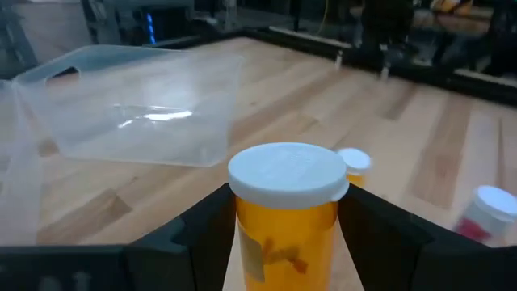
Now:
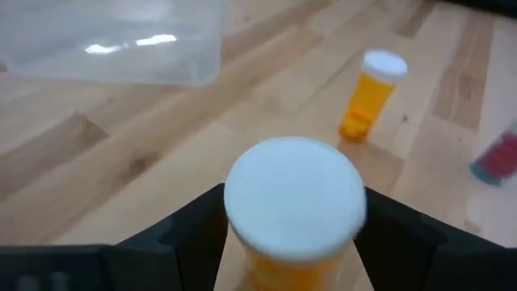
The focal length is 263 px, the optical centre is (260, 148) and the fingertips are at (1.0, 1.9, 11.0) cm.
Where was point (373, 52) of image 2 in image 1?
[347, 149]
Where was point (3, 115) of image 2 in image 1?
[53, 191]
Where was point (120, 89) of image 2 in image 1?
[144, 168]
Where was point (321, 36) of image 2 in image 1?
[315, 120]
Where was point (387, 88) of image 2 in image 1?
[357, 178]
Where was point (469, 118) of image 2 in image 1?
[443, 196]
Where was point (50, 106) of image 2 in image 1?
[88, 182]
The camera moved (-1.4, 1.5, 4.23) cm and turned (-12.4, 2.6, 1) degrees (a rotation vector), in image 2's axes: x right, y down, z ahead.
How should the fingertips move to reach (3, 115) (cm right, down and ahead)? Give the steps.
Same point in image 1: (53, 191)
Lens distortion: small
Without the rotation = (53, 191) rotated by (12.4, -2.6, -1) degrees = (36, 138)
Disparity in x = 36 - 3 = 33 px
Pixels from centre = 36 - 260 = -224 px
Depth = (focal length × move right - pixels from centre × move ahead) / disparity = (263 × (-1.4) - (-224) × 4.23) / 33 = (-368.2 - (-947.52)) / 33 = 579.32 / 33 = 17.6 cm
Right of the camera ≈ -17.5 cm
Down from the camera ≈ -2.2 cm
Offset = (right, down, depth) - fingertips = (-17.5, -2.2, 17.6) - (1.0, 1.9, 11.0) = (-18.5, -4.1, 6.6) cm
Is that point where the fingertips would close? no
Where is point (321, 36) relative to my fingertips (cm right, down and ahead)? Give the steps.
Same point in image 1: (315, 120)
Lens distortion: small
Without the rotation = (315, 120) rotated by (12.4, -2.6, -1) degrees = (304, 60)
Disparity in y = 60 - 36 = 24 px
Pixels from centre = 60 - 148 = -88 px
Depth = (focal length × move down - pixels from centre × move ahead) / disparity = (263 × 1.5 - (-88) × 4.23) / 24 = (394.5 - (-372.24)) / 24 = 766.74 / 24 = 31.9 cm
Right of the camera = (x - centre x) × depth / focal length = (321 - 260) × 31.9 / 263 = 7.4 cm
Down from the camera = (y - centre y) × depth / focal length = (36 - 148) × 31.9 / 263 = -13.6 cm
Offset = (right, down, depth) - fingertips = (7.4, -13.6, 31.9) - (1.0, 1.9, 11.0) = (6.4, -15.5, 20.9) cm
Is that point where the fingertips would close? no
